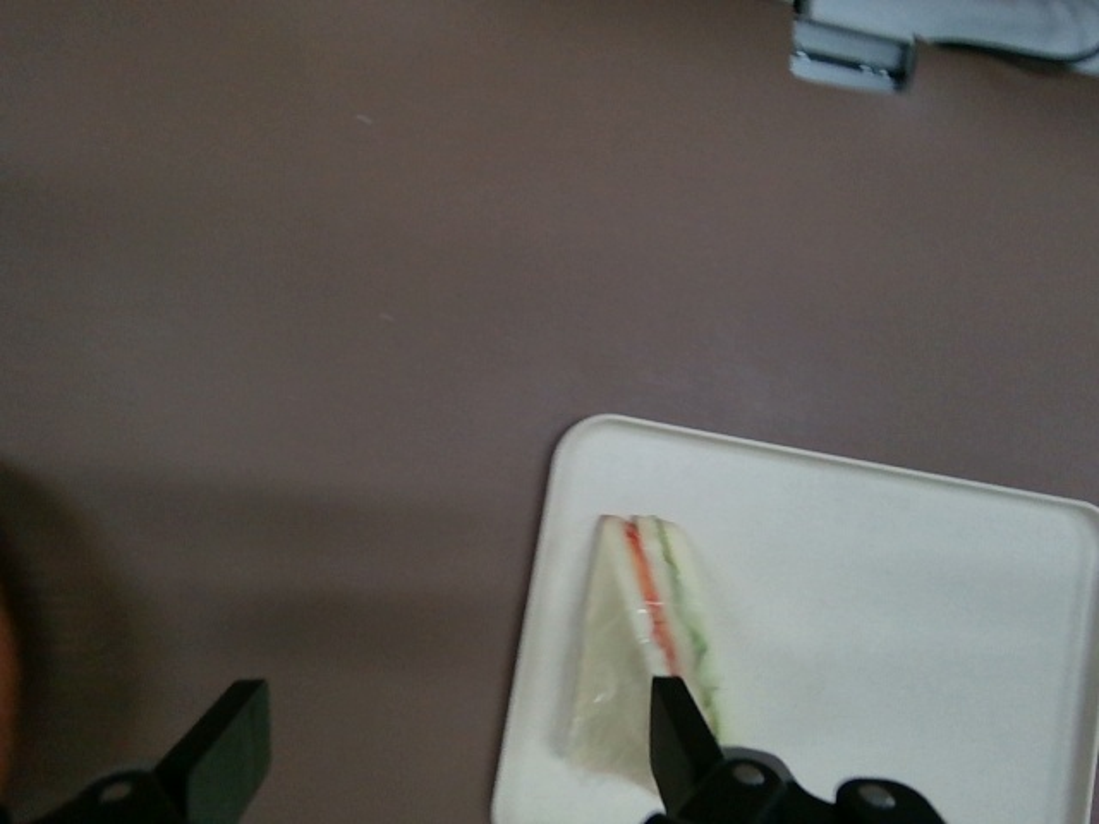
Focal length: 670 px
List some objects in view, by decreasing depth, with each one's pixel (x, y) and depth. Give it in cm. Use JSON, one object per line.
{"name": "white tray", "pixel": [928, 632], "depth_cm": 42.6}
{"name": "wrapped sandwich", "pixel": [644, 610], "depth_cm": 40.4}

